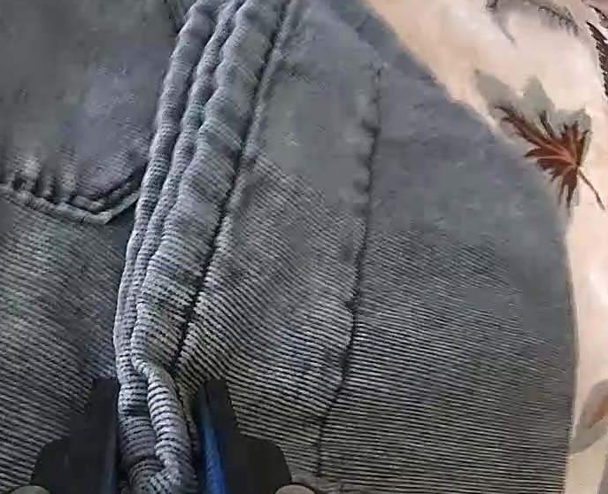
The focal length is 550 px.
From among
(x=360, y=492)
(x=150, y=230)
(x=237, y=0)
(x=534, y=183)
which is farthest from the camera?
(x=534, y=183)

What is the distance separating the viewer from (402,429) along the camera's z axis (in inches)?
6.33

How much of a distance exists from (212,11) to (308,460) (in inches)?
5.48

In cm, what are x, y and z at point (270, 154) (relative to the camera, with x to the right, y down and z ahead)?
(-0.9, -2.5, 15.0)

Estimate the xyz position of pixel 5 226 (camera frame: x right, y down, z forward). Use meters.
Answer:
(-0.065, -0.005, 0.107)

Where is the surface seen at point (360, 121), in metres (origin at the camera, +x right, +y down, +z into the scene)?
(0.021, -0.043, 0.188)

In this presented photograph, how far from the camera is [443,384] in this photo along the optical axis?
176 mm

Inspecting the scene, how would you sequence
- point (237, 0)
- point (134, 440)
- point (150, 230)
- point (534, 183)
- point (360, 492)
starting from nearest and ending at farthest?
point (134, 440)
point (150, 230)
point (360, 492)
point (237, 0)
point (534, 183)

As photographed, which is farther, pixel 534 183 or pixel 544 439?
pixel 534 183

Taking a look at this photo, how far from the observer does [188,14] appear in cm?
16.8

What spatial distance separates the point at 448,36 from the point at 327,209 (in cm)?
21.4

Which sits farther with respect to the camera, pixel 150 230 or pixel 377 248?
pixel 377 248

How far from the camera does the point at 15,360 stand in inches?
3.92

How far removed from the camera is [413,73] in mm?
238

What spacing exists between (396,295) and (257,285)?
5.7 cm

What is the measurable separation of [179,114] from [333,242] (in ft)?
0.188

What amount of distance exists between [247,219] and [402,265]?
6.5 centimetres

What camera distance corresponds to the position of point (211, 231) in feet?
0.422

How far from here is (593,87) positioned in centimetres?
47.1

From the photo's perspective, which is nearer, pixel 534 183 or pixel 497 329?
pixel 497 329

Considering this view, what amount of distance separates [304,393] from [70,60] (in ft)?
0.359

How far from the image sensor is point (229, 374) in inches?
4.93

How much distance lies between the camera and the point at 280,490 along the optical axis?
0.080 meters
